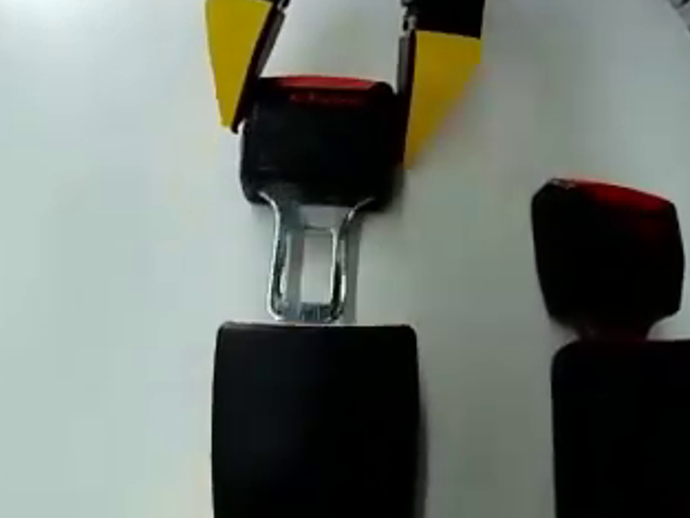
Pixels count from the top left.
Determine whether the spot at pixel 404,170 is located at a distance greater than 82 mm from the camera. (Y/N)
Y
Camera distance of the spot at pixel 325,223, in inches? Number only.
5.9
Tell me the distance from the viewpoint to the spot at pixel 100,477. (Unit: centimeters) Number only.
12.1
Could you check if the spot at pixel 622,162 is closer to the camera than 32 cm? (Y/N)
Y
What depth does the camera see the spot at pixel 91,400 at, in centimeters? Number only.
13.1
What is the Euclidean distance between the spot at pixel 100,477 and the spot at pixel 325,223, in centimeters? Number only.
11.0
